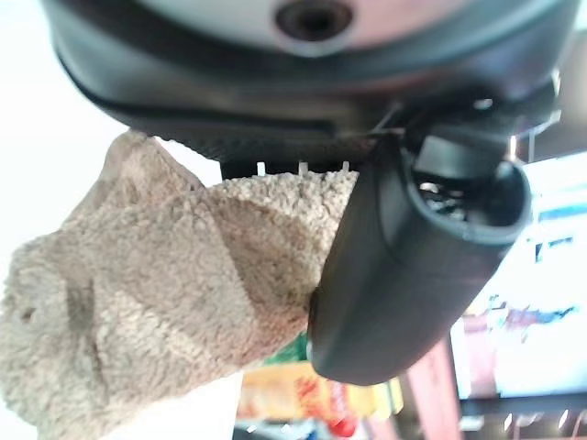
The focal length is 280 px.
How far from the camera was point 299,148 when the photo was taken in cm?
7.6

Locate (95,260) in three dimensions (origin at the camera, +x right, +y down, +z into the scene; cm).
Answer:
(-7.5, 1.0, 9.8)

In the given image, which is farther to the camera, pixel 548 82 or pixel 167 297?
pixel 167 297

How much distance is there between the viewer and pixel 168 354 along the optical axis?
0.326 ft

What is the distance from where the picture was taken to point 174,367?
0.10m

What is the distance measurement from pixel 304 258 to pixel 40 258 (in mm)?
92

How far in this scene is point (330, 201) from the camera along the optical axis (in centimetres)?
9.5

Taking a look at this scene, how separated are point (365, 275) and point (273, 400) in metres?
0.34

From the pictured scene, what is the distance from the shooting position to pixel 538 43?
4.3cm

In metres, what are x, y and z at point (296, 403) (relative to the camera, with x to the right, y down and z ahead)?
(-0.014, 0.204, 0.332)

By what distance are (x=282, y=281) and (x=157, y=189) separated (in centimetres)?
5.7

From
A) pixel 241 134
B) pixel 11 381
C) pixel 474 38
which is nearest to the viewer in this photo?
pixel 474 38

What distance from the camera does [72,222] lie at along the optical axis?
10.0 centimetres

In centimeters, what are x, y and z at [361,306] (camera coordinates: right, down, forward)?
(1.4, 1.9, 7.1)

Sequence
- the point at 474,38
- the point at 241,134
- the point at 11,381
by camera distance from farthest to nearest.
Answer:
the point at 11,381 → the point at 241,134 → the point at 474,38

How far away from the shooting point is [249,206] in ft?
0.31

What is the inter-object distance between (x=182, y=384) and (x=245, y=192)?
2.83 inches

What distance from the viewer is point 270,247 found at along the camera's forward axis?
9.6cm

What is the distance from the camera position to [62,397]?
9.1cm

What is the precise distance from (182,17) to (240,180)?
2.15 inches

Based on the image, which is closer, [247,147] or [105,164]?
[247,147]

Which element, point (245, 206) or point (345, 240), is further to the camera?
point (245, 206)

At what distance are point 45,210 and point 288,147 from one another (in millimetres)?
235
